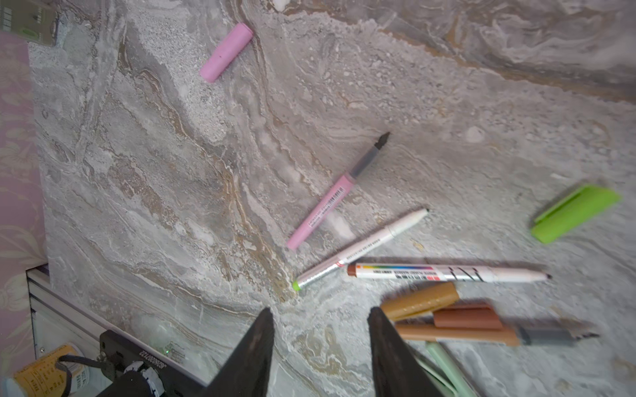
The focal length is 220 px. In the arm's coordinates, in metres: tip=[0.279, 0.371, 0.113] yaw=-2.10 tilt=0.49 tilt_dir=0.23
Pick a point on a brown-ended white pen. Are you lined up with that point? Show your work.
Brown-ended white pen: pixel (447, 273)
Spot straight below the gripper: (356, 248)
Error right in the picture ≈ 0.065 m
Error up in the picture ≈ -0.011 m
Picture right, in the arm's axes = (cos(yaw), sin(yaw)) = (cos(-2.10), sin(-2.10)) = (-0.505, -0.863)
Picture up, in the arm's axes = (-sin(yaw), cos(yaw)) = (0.863, -0.505)
Move = error right * picture right + error up * picture up = 0.065 * (-0.505, -0.863) + (-0.011) * (0.863, -0.505) = (-0.042, -0.051) m
New position = tip + move = (0.279, 0.371) + (-0.042, -0.051) = (0.237, 0.320) m
Length of the move = sqrt((-0.042)^2 + (-0.051)^2) = 0.066 m
Lined up (within 0.02 m)? 0.066 >= 0.02, so no
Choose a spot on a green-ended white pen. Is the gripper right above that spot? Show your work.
Green-ended white pen: pixel (361, 247)
Spot straight below the gripper: (356, 248)
Error right in the picture ≈ 0.004 m
Error up in the picture ≈ 0.001 m
Picture right, in the arm's axes = (cos(yaw), sin(yaw)) = (cos(-2.10), sin(-2.10)) = (-0.505, -0.863)
Picture up, in the arm's axes = (-sin(yaw), cos(yaw)) = (0.863, -0.505)
Move = error right * picture right + error up * picture up = 0.004 * (-0.505, -0.863) + 0.001 * (0.863, -0.505) = (-0.001, -0.004) m
New position = tip + move = (0.279, 0.371) + (-0.001, -0.004) = (0.278, 0.367) m
Length of the move = sqrt((-0.001)^2 + (-0.004)^2) = 0.004 m
Lined up (within 0.02 m)? 0.004 < 0.02, so yes
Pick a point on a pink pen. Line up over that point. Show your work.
Pink pen: pixel (323, 209)
Spot straight below the gripper: (356, 248)
Error right in the picture ≈ -0.028 m
Error up in the picture ≈ 0.028 m
Picture right, in the arm's axes = (cos(yaw), sin(yaw)) = (cos(-2.10), sin(-2.10)) = (-0.505, -0.863)
Picture up, in the arm's axes = (-sin(yaw), cos(yaw)) = (0.863, -0.505)
Move = error right * picture right + error up * picture up = -0.028 * (-0.505, -0.863) + 0.028 * (0.863, -0.505) = (0.038, 0.010) m
New position = tip + move = (0.279, 0.371) + (0.038, 0.010) = (0.317, 0.381) m
Length of the move = sqrt(0.038^2 + 0.010^2) = 0.039 m
Lined up already (within 0.02 m)? 0.039 >= 0.02, so no
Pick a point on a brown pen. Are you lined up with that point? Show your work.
Brown pen: pixel (482, 335)
Spot straight below the gripper: (356, 248)
Error right in the picture ≈ 0.089 m
Error up in the picture ≈ -0.049 m
Picture right, in the arm's axes = (cos(yaw), sin(yaw)) = (cos(-2.10), sin(-2.10)) = (-0.505, -0.863)
Picture up, in the arm's axes = (-sin(yaw), cos(yaw)) = (0.863, -0.505)
Move = error right * picture right + error up * picture up = 0.089 * (-0.505, -0.863) + (-0.049) * (0.863, -0.505) = (-0.087, -0.052) m
New position = tip + move = (0.279, 0.371) + (-0.087, -0.052) = (0.192, 0.319) m
Length of the move = sqrt((-0.087)^2 + (-0.052)^2) = 0.101 m
Lined up (within 0.02 m)? 0.101 >= 0.02, so no
